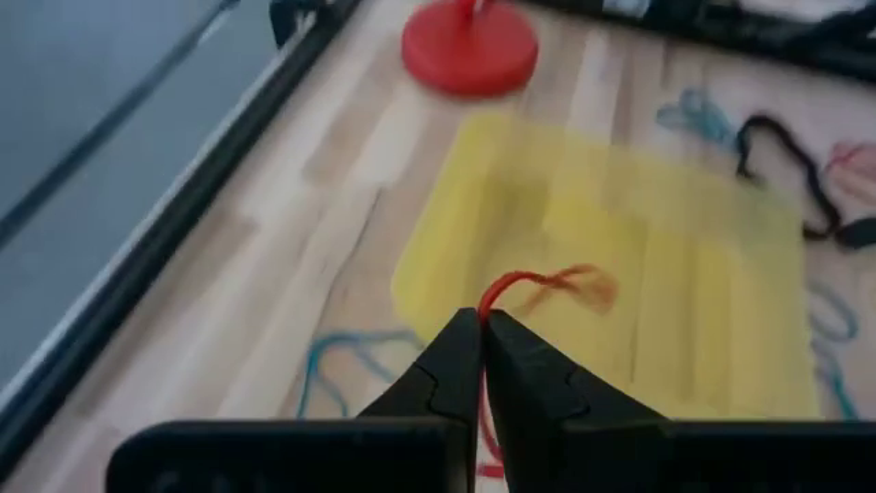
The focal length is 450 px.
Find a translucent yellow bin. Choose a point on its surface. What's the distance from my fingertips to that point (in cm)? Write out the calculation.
Where the fingertips would meet: pixel (483, 328), depth ≈ 11.0 cm
Translucent yellow bin: pixel (552, 200), depth ≈ 39.2 cm
Forward = object depth - fingertip depth = 39.2 - 11.0 = 28.2 cm
Right of the fingertips ≈ 8.7 cm
Down from the fingertips ≈ -6.3 cm
Total distance = √(forward² + right² + down²) = √(28.2² + 8.7² + (-6.3)²) = 30.2 cm
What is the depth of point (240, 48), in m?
1.825
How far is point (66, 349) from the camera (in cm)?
29.3
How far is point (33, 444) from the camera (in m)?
0.274
